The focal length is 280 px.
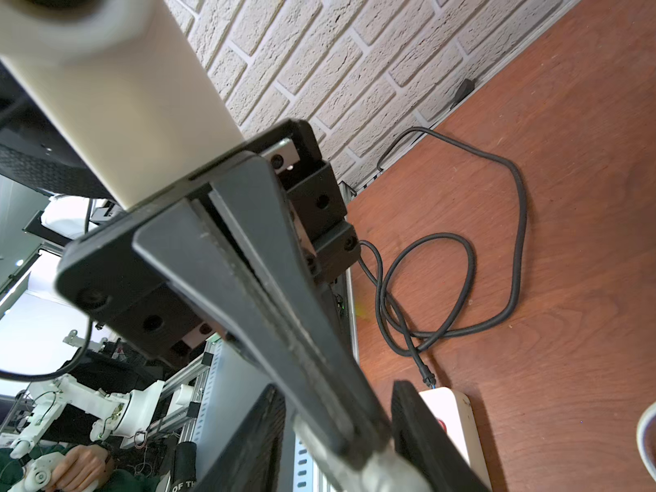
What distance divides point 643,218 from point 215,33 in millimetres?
577

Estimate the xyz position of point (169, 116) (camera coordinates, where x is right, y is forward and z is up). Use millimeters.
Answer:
(-55, 99, 43)

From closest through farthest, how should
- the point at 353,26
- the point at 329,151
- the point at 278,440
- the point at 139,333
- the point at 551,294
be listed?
1. the point at 278,440
2. the point at 139,333
3. the point at 551,294
4. the point at 353,26
5. the point at 329,151

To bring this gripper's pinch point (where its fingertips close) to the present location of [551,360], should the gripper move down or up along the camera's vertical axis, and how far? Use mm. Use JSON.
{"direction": "down", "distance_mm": 39}

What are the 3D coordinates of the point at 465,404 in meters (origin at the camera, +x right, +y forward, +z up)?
(0.126, 0.248, -0.135)

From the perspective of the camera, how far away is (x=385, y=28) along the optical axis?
17.08 inches

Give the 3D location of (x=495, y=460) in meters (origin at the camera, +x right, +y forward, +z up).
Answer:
(0.139, 0.225, -0.165)

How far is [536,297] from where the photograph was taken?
0.25 metres

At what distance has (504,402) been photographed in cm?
23.5

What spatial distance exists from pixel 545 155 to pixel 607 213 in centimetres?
9.2

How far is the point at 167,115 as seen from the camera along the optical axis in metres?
0.10

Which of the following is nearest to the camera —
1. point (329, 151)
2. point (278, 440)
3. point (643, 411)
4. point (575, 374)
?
point (278, 440)

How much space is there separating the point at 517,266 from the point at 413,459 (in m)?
0.25

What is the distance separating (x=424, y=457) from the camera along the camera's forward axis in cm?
6.5

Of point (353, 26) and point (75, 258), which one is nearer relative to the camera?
point (75, 258)

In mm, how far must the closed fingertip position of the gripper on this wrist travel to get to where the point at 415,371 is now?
251

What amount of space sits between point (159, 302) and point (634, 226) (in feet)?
1.08

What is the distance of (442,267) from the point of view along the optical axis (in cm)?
33.8

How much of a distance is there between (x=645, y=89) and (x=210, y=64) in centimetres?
57.2

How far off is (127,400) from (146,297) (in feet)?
3.25

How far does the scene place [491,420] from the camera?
23.7 cm

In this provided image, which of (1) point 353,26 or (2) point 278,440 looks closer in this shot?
(2) point 278,440

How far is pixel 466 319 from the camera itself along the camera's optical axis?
29.0cm

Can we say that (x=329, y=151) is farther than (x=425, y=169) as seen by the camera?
Yes

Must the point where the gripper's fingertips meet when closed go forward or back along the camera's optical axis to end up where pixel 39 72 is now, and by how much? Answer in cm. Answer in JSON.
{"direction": "back", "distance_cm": 2.0}

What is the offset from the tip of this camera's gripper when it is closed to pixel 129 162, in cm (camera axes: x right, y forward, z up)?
(-7.4, 0.3, 7.6)

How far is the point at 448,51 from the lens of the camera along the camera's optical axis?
0.45 meters
